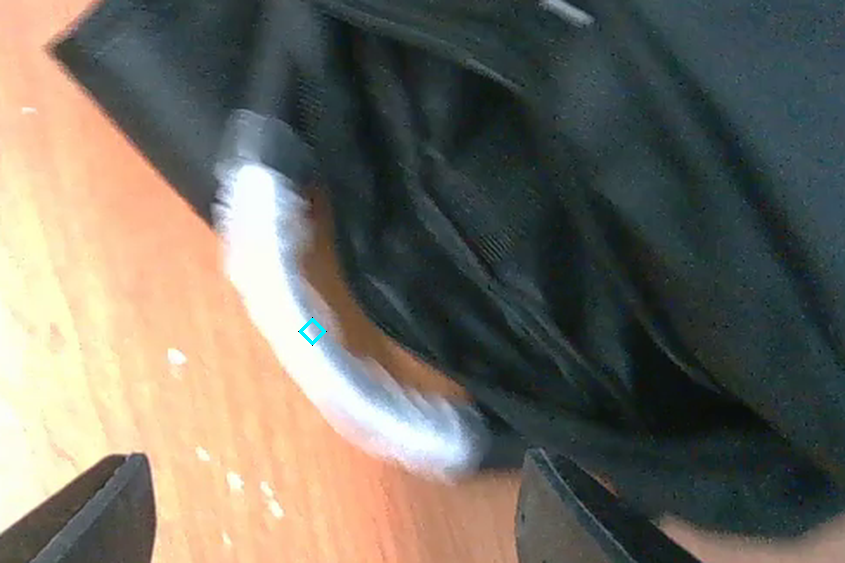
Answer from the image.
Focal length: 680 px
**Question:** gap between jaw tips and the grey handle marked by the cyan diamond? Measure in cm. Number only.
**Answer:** 7.8

